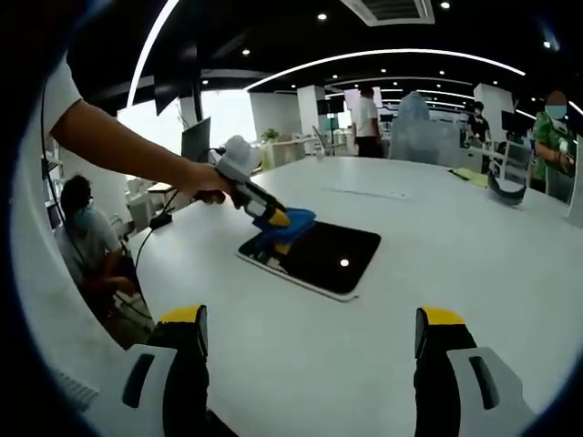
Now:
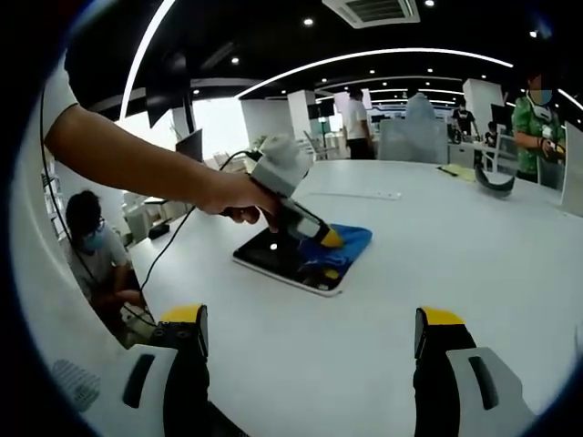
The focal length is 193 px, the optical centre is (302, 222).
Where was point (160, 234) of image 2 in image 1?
[163, 224]
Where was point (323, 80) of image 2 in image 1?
[334, 76]
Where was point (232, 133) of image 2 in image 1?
[240, 124]
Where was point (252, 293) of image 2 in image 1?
[255, 291]
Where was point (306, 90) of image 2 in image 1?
[316, 86]
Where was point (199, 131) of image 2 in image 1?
[207, 120]
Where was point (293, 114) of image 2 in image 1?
[302, 109]
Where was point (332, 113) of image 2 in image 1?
[341, 110]
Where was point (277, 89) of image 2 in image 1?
[287, 83]
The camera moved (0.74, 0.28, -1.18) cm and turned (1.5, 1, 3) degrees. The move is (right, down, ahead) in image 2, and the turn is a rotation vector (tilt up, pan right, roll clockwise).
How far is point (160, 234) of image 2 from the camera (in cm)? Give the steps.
In image 1: (163, 224)
Lens distortion: too large to triangulate
Estimated depth ≈ 55.7 cm
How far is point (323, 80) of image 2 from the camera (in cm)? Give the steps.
In image 1: (334, 76)
Lens distortion: too large to triangulate
Estimated depth ≈ 453.0 cm
